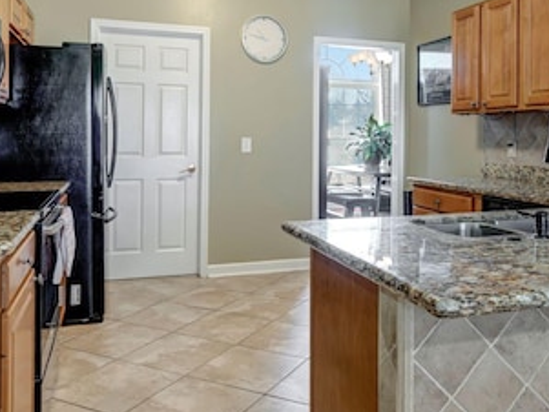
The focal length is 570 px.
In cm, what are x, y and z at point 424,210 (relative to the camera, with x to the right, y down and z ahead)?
(103, 3, 383)

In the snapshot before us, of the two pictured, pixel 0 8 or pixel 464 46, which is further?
pixel 464 46

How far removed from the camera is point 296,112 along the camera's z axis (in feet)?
16.1

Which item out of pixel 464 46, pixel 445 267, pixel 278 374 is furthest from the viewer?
pixel 464 46

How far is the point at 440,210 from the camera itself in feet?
11.8

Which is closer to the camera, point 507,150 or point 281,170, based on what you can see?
point 507,150

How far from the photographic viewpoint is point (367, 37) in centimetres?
503

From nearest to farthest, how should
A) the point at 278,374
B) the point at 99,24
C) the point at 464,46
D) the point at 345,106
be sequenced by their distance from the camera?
the point at 278,374
the point at 464,46
the point at 99,24
the point at 345,106

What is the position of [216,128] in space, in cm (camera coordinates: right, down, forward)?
(-47, -65, 475)

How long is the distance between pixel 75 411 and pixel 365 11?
3.95 metres

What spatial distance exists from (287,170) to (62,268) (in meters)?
2.49

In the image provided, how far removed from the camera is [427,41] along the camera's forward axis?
16.0 ft

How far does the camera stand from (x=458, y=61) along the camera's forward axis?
12.3 feet

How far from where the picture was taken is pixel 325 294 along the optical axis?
5.54ft

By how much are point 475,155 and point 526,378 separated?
3230mm

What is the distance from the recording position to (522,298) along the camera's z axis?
3.21ft

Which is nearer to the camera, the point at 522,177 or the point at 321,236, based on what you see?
the point at 321,236

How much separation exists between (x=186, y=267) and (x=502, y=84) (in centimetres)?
290

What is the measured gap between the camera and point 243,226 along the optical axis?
489 cm

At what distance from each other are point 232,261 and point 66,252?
2.16 meters

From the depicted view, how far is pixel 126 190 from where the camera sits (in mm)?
4655

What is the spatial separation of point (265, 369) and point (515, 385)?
5.94ft

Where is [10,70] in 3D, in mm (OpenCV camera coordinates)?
(-1500, -786, 3364)
